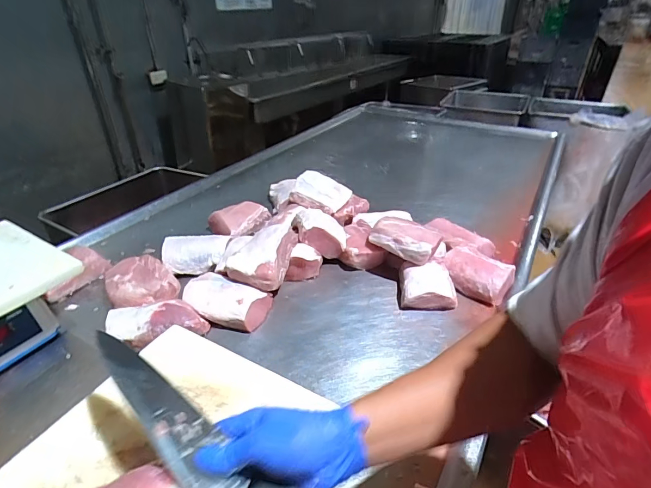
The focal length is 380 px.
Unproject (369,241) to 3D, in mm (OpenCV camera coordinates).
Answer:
(111, -6, 967)

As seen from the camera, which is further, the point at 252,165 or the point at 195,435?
the point at 252,165

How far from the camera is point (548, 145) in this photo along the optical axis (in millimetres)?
2149

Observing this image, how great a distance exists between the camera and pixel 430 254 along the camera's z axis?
2.915 feet

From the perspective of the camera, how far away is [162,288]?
875mm

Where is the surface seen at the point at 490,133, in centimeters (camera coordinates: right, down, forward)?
(90.8, -61.1, 210.9)

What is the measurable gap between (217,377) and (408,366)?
38.8 cm

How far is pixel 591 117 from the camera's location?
7.716ft

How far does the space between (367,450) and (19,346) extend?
78.2 centimetres

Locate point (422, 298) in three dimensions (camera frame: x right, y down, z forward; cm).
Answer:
(21.5, 12.0, 84.5)

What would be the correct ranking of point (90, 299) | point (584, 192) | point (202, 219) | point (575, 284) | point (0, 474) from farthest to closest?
point (584, 192) > point (202, 219) > point (90, 299) > point (0, 474) > point (575, 284)

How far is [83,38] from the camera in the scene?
7.056 feet

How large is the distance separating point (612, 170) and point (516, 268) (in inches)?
28.44

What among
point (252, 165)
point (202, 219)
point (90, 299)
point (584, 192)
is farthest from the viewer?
point (584, 192)

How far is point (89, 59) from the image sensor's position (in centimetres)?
218.7

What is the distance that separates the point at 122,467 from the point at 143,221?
0.993 metres

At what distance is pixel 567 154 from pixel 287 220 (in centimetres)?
192.9

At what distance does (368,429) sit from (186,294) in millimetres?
636

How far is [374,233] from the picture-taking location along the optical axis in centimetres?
95.3

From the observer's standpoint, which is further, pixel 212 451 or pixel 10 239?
pixel 10 239

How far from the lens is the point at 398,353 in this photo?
0.758 meters

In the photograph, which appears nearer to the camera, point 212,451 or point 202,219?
point 212,451

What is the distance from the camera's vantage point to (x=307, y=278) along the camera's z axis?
0.958 meters
